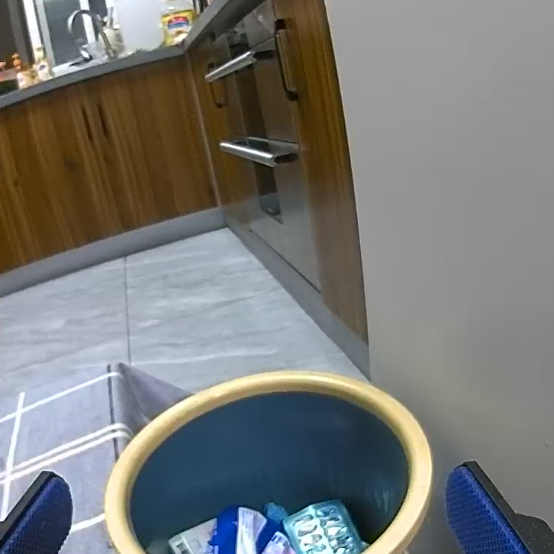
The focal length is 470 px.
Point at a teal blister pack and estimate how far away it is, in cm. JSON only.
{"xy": [325, 535], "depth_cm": 45.8}
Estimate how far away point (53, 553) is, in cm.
9.8
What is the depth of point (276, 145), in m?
0.924
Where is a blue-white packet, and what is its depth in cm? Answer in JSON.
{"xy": [241, 545], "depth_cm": 42.4}
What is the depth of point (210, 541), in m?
0.427
